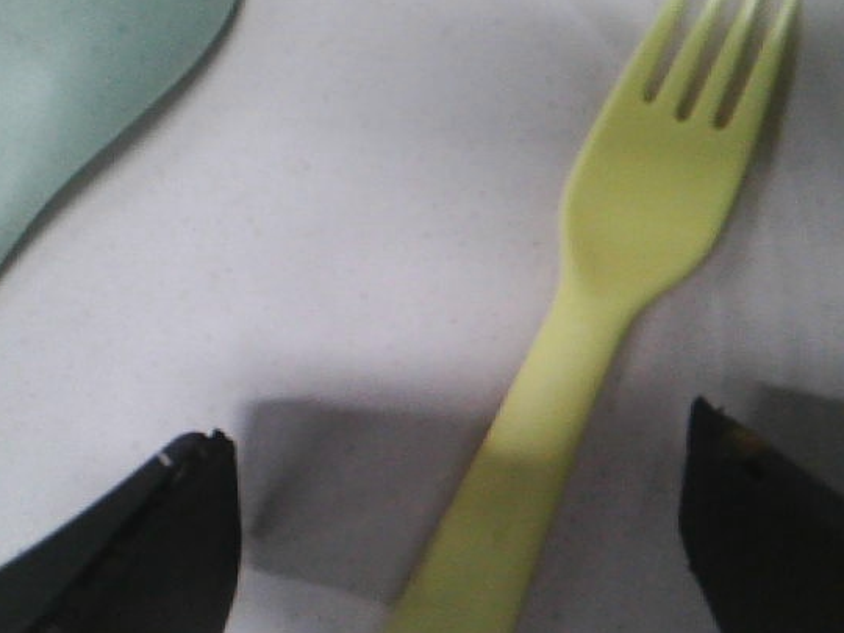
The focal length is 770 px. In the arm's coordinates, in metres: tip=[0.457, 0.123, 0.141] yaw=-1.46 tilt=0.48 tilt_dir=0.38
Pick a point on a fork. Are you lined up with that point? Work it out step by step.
Fork: pixel (658, 169)
Spot straight below the gripper: (469, 471)
Error right in the image ≈ 0.033 m
Error up in the image ≈ 0.049 m
Image right, in the arm's axes = (cos(yaw), sin(yaw)) = (cos(-1.46), sin(-1.46)) = (0.111, -0.994)
Image up, in the arm's axes = (-sin(yaw), cos(yaw)) = (0.994, 0.111)
Move = error right × image right + error up × image up = 0.033 × (0.111, -0.994) + 0.049 × (0.994, 0.111) = (0.052, -0.027) m
Goal = tip + move = (0.457, 0.123) + (0.052, -0.027) = (0.509, 0.096) m
Distance to move = √(0.052² + (-0.027)²) = 0.059 m
Lined up (within 0.02 m)? 0.059 ≥ 0.02, so no
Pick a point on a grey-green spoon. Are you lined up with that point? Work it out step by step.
Grey-green spoon: pixel (110, 8)
Spot straight below the gripper: (469, 471)
Error right in the image ≈ -0.057 m
Error up in the image ≈ 0.078 m
Image right, in the arm's axes = (cos(yaw), sin(yaw)) = (cos(-1.46), sin(-1.46)) = (0.111, -0.994)
Image up, in the arm's axes = (-sin(yaw), cos(yaw)) = (0.994, 0.111)
Move = error right × image right + error up × image up = -0.057 × (0.111, -0.994) + 0.078 × (0.994, 0.111) = (0.071, 0.065) m
Goal = tip + move = (0.457, 0.123) + (0.071, 0.065) = (0.528, 0.188) m
Distance to move = √(0.071² + 0.065²) = 0.096 m
Lined up (within 0.02 m)? 0.096 ≥ 0.02, so no
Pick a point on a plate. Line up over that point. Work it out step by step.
Plate: pixel (308, 268)
Spot straight below the gripper: (469, 471)
Error right in the image ≈ -0.029 m
Error up in the image ≈ 0.035 m
Image right, in the arm's axes = (cos(yaw), sin(yaw)) = (cos(-1.46), sin(-1.46)) = (0.111, -0.994)
Image up, in the arm's axes = (-sin(yaw), cos(yaw)) = (0.994, 0.111)
Move = error right × image right + error up × image up = -0.029 × (0.111, -0.994) + 0.035 × (0.994, 0.111) = (0.032, 0.033) m
Goal = tip + move = (0.457, 0.123) + (0.032, 0.033) = (0.489, 0.156) m
Distance to move = √(0.032² + 0.033²) = 0.046 m
Lined up before moving (within 0.02 m)? 0.046 ≥ 0.02, so no
